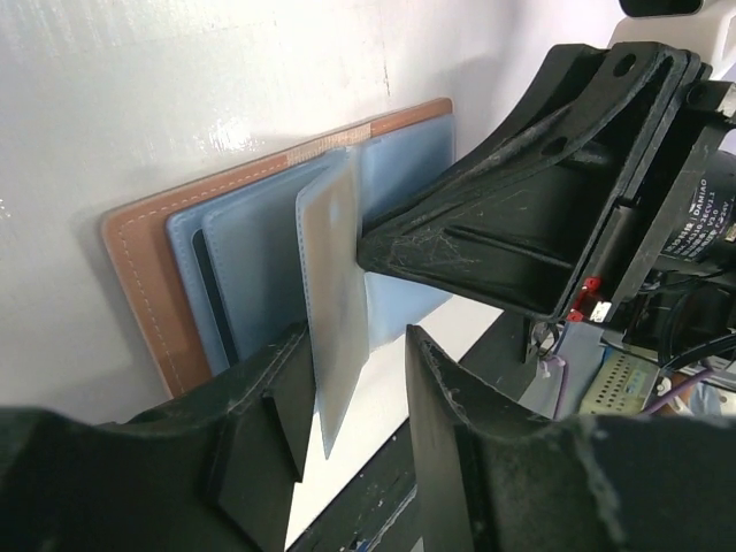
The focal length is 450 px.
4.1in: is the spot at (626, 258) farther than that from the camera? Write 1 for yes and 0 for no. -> 1
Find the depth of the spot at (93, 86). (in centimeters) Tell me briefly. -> Measured from the camera, the spot at (93, 86) is 10.1cm away.
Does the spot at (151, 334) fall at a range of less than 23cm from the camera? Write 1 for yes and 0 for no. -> 1
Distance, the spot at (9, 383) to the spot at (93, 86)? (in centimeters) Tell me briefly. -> As the crow flies, the spot at (9, 383) to the spot at (93, 86) is 7.2cm.
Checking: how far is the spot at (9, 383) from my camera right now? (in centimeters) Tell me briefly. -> The distance from the camera to the spot at (9, 383) is 10.5cm.
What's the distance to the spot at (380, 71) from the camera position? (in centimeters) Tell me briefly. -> The camera sees the spot at (380, 71) at a depth of 16.9cm.
